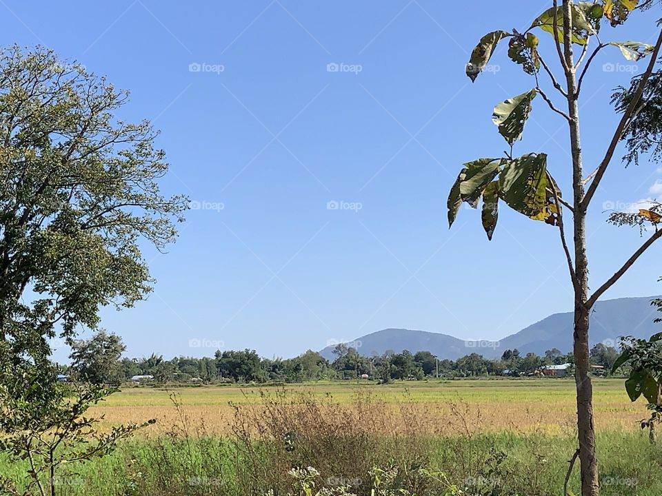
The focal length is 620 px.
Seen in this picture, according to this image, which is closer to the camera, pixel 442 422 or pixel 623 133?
pixel 623 133

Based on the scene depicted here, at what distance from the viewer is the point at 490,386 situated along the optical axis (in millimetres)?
56844

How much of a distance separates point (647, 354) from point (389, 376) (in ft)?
250

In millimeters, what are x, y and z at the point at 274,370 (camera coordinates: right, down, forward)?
(-6887, 14998, 76125)

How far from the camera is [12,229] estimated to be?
17.0 meters

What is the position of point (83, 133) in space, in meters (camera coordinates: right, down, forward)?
(-7.54, -3.49, 18.89)

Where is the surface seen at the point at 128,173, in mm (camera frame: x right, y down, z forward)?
(-6302, -2308, 19344)

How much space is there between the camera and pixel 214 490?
572 cm

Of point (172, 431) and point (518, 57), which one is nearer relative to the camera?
point (518, 57)

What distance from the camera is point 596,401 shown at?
31.8 metres

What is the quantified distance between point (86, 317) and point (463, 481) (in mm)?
15619

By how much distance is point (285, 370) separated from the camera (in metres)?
75.8

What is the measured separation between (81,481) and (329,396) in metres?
3.24

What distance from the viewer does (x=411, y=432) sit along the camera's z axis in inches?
256

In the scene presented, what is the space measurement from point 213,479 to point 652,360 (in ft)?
14.3

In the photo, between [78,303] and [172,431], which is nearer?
[172,431]

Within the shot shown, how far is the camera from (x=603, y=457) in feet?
30.5

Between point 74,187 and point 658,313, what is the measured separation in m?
17.2

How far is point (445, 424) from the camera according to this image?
7.69 metres

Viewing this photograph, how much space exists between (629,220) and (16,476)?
917 cm

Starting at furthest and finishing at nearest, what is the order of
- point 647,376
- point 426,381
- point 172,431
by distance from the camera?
point 426,381 → point 172,431 → point 647,376

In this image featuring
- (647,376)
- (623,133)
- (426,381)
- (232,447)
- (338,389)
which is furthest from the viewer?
(426,381)

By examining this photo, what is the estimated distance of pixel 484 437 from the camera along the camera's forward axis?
1053 centimetres
